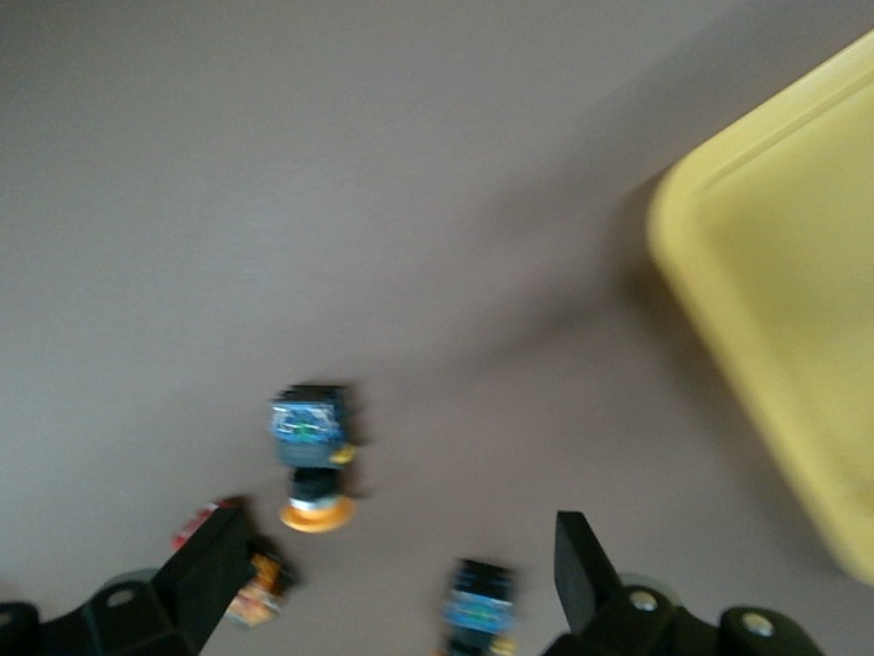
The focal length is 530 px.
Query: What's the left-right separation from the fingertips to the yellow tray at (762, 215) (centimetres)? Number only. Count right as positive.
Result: +17.4
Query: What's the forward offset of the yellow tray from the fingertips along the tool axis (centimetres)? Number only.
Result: 11.0
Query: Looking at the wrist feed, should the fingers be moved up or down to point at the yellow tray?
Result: up
